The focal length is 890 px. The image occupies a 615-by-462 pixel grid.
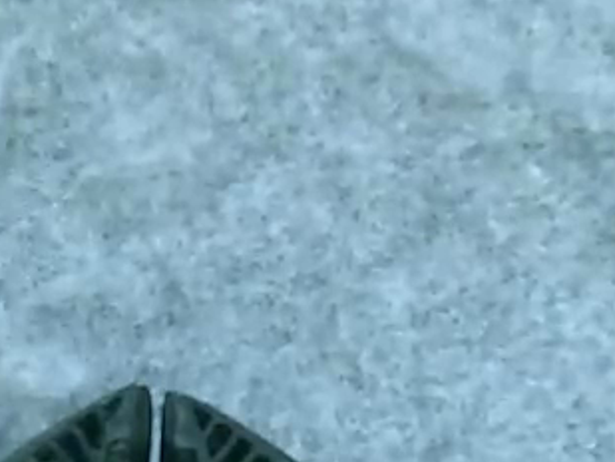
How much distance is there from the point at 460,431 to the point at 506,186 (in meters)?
0.039

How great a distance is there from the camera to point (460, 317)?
0.464 feet

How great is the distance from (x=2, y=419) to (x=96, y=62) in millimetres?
59

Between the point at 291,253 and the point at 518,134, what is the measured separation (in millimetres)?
41

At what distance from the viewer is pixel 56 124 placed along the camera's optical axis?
0.472ft

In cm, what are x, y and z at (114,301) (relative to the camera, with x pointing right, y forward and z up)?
(-3.1, 14.0, -1.1)

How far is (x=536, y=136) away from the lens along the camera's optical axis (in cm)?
14.7

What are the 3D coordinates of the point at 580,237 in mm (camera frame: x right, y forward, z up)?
(42, 144, -1)

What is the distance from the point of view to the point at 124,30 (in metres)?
0.147

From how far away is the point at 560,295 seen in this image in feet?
0.468

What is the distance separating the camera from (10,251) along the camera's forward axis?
14.0cm

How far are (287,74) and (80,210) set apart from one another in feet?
0.132

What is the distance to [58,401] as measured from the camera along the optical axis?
13.7cm

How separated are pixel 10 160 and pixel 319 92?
0.169 feet

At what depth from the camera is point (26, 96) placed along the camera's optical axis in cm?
14.5

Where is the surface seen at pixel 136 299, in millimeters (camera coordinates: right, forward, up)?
(-27, 140, -11)

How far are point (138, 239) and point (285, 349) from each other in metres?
0.029

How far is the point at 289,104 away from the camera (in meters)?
0.146
